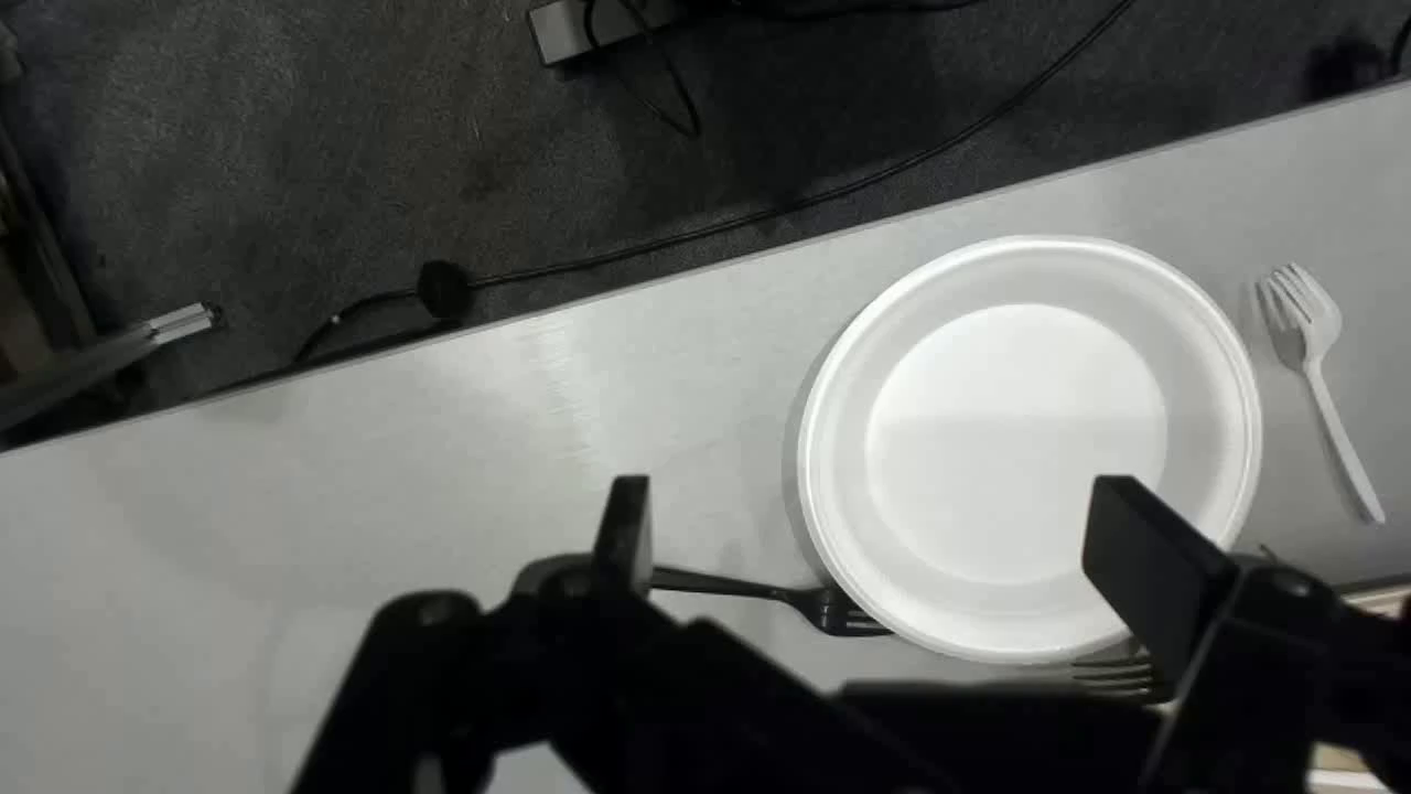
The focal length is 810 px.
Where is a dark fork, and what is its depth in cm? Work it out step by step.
Location: (825, 604)
Edge pixels: (666, 566), (875, 621)
Size in the image = sqrt((875 - 666)^2 + (621 - 566)^2) = 216 px
Physical size: about 12.2 cm
Depth = focal length * physical size / size in the image = 810 * 12.2 / 216 = 45.8 cm
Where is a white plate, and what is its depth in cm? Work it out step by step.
Location: (1041, 367)
Edge pixels: (850, 594), (1204, 293)
Size in the image = sqrt((1204 - 850)^2 + (594 - 293)^2) = 465 px
Physical size: about 22.6 cm
Depth = focal length * physical size / size in the image = 810 * 22.6 / 465 = 39.4 cm
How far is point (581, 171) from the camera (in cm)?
118.9
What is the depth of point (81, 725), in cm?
50.7
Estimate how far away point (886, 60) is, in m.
1.134
